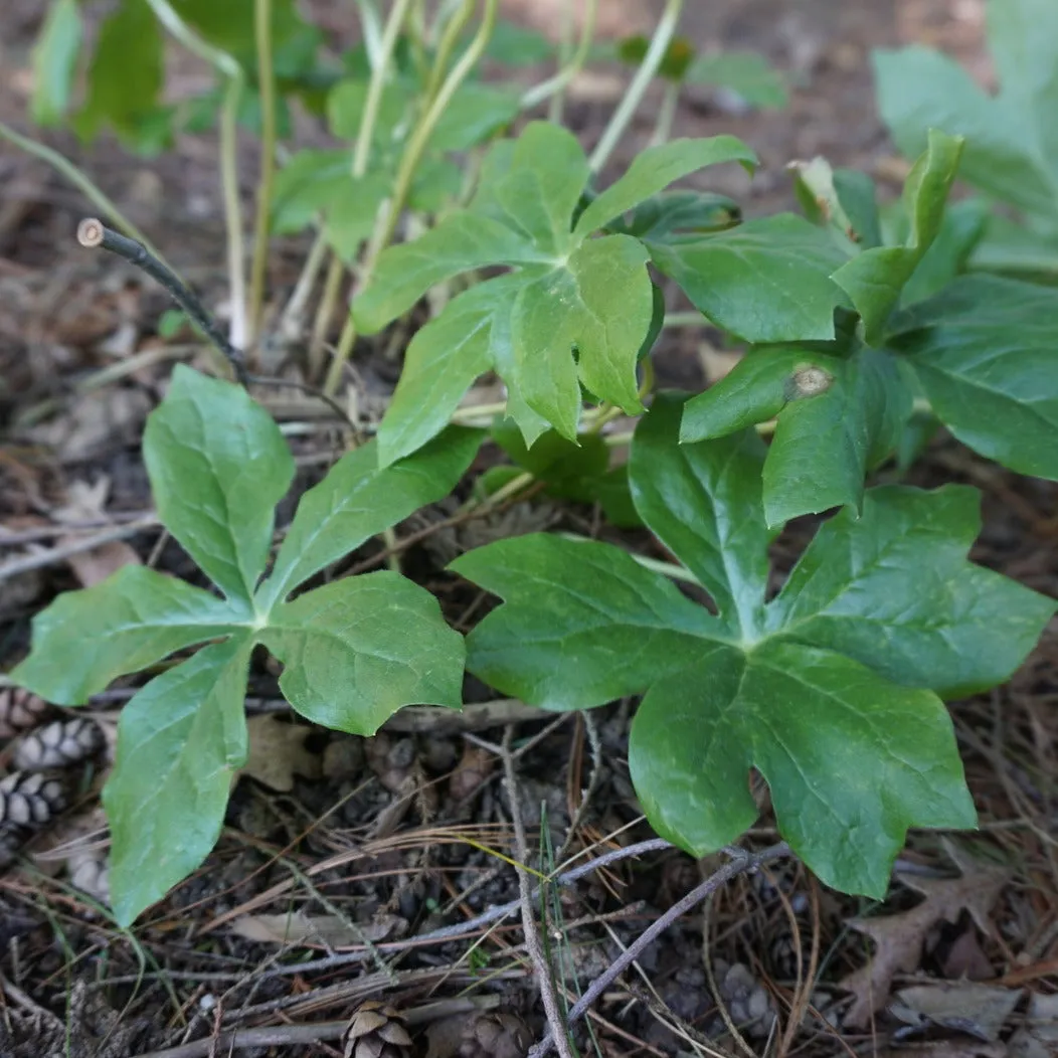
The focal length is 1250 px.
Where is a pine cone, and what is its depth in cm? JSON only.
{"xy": [58, 745], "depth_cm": 56.0}
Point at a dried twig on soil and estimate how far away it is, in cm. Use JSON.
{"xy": [166, 279], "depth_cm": 53.2}
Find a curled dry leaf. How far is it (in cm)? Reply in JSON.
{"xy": [915, 929], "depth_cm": 52.0}
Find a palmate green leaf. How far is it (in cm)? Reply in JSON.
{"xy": [766, 657], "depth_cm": 52.2}
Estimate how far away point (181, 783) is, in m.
0.49
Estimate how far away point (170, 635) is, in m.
0.54
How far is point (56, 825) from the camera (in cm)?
55.5
